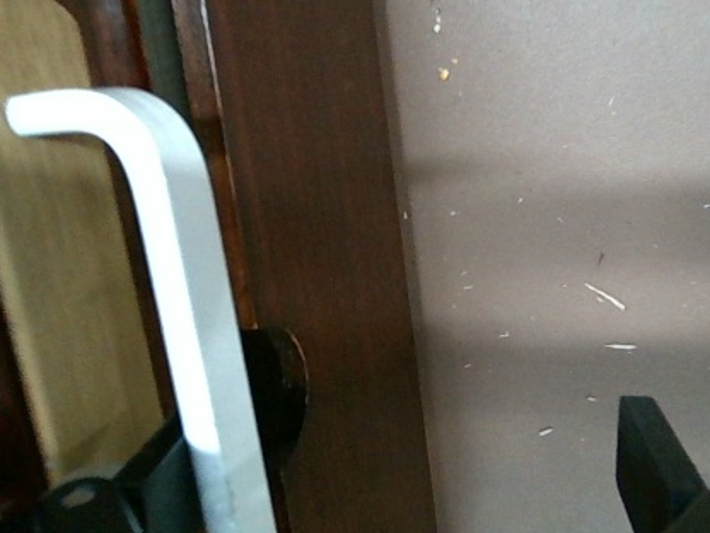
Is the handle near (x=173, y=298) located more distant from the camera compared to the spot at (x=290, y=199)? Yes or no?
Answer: no
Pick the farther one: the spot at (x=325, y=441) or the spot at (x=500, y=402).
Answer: spot at (x=500, y=402)
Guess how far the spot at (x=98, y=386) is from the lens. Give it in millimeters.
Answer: 145
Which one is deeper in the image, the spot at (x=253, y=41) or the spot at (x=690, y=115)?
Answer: spot at (x=690, y=115)
